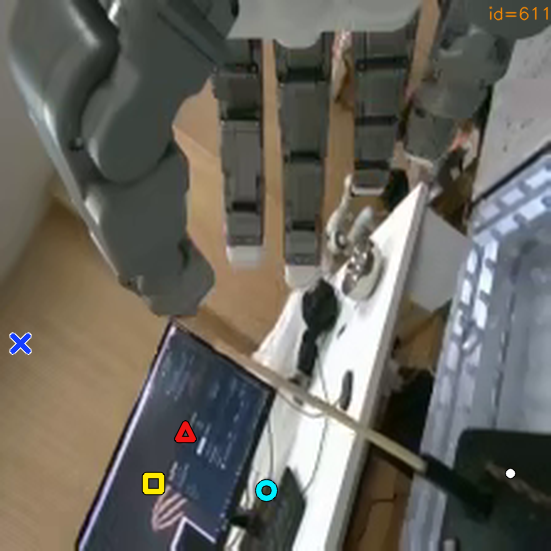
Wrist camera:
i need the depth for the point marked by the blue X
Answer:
243.3 cm
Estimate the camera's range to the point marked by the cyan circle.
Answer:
88.4 cm
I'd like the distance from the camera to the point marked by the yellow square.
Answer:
84.6 cm
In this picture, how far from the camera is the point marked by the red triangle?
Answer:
86.9 cm
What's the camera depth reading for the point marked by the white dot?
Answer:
19.1 cm
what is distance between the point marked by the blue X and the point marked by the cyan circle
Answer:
241.2 cm
